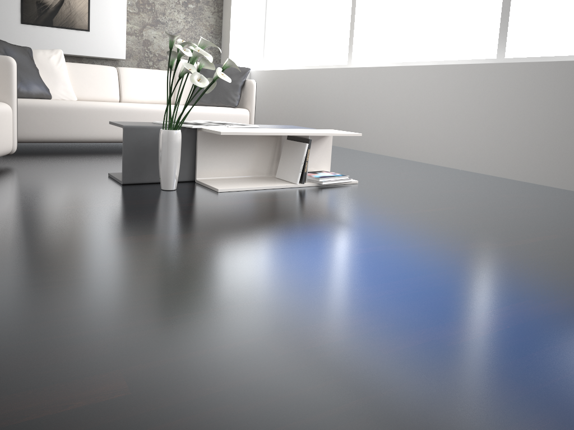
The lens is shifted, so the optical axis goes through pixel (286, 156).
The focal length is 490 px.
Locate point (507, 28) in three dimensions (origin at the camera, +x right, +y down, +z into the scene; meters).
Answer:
(1.77, -1.02, 3.95)

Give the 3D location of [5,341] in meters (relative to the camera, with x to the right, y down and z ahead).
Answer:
(-0.55, 0.37, 0.97)

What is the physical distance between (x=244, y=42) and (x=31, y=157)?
169 inches

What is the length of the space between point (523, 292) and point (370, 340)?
0.60m

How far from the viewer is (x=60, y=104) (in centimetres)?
377

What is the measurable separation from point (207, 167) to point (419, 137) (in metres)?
2.36

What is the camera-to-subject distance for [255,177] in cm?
298

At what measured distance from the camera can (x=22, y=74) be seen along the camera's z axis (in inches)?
150

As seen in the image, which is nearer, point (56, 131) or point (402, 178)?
point (402, 178)

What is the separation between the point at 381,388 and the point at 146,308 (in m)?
0.57

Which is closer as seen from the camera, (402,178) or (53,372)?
(53,372)

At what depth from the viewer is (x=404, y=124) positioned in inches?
183

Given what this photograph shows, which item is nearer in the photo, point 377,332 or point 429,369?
point 429,369

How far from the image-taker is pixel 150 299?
1202 millimetres

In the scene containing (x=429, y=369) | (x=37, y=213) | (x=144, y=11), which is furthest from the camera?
(x=144, y=11)

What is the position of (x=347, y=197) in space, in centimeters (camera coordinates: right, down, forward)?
(32, 22, 263)

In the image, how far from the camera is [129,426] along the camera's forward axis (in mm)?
748

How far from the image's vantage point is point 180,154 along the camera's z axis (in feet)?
8.31

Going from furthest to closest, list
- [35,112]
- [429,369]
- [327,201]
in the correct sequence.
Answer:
[35,112] > [327,201] > [429,369]

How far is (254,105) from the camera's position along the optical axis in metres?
4.71

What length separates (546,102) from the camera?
3.47 meters

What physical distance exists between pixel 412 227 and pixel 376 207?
1.18ft

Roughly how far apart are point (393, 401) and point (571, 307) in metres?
0.74
